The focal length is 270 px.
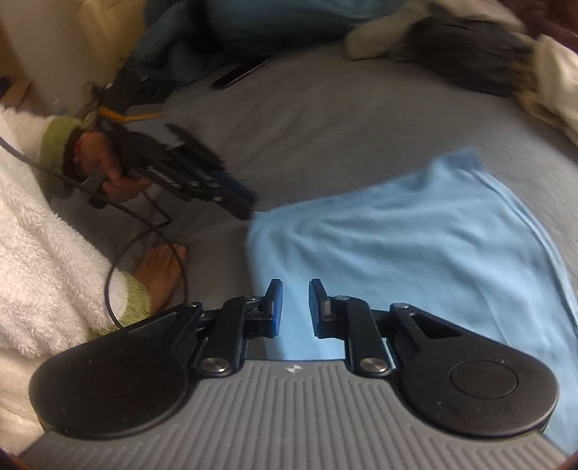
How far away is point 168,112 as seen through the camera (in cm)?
54.8

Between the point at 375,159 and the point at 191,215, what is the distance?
9.16 inches

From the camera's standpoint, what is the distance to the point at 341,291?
0.219 metres

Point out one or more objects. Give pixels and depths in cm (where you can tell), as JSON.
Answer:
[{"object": "white fleecy robe", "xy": [36, 253]}, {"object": "bedspread", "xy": [325, 126], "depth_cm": 35.4}, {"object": "blue garment", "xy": [415, 246], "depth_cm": 21.9}, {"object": "cable", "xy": [148, 225]}]

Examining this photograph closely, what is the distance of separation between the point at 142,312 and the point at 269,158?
0.242m

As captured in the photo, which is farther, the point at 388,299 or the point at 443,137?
the point at 443,137

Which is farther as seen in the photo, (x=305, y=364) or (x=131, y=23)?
(x=131, y=23)

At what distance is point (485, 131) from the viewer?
0.286m

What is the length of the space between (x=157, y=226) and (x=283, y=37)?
0.564 m

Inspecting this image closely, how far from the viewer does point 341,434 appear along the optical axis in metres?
0.038

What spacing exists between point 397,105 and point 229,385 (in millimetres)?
401

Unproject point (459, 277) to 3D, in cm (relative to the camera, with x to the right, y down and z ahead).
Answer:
(13.8, 4.4, 19.2)

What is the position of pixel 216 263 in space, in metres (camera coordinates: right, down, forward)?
(-0.080, 0.042, 0.273)

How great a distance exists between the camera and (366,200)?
264 mm

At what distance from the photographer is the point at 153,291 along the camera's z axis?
26.8 cm

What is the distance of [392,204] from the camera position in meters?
0.253

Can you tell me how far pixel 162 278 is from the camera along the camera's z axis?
0.902 ft

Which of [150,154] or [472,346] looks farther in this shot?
[150,154]
